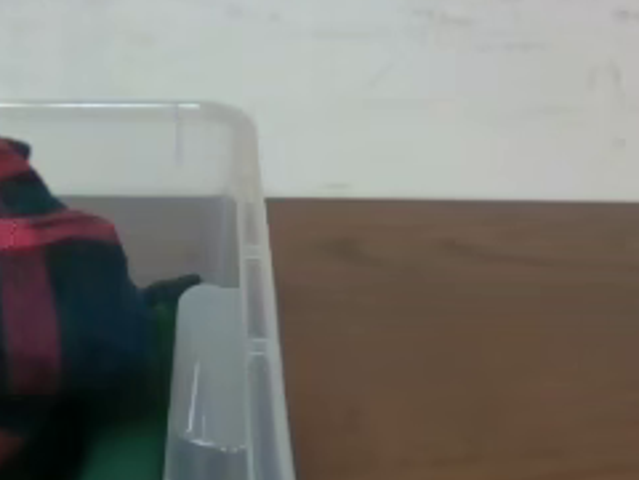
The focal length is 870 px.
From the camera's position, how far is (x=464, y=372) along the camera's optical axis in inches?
17.56

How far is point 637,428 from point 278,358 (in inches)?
10.63

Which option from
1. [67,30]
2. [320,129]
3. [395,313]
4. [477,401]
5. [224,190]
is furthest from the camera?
[320,129]

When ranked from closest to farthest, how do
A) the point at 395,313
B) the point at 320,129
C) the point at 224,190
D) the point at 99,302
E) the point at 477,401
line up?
the point at 99,302 → the point at 224,190 → the point at 477,401 → the point at 395,313 → the point at 320,129

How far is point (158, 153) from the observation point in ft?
1.19

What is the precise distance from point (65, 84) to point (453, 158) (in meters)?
0.27

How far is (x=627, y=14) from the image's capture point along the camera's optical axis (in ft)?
1.97

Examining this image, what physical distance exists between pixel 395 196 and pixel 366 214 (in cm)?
3.9

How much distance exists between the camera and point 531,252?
57.4cm

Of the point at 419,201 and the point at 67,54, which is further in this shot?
the point at 419,201

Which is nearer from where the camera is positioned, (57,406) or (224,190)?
(57,406)

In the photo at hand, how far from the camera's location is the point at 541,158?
2.087 ft

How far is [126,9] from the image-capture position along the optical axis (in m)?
0.56

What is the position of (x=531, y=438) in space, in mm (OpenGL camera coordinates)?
(94, -90, -401)

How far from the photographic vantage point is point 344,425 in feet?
1.30

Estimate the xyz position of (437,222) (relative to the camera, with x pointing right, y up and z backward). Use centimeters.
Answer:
(7.7, 1.0, -60.6)

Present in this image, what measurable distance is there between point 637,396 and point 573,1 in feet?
0.90

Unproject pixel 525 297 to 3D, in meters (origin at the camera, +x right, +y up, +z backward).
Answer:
(0.117, -0.034, -0.522)

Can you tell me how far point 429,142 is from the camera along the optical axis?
62.1cm

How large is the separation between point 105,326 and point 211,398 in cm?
4.3

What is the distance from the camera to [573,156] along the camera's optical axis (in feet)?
2.09

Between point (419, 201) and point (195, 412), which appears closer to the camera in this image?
point (195, 412)

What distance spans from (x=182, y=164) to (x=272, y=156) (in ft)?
0.82
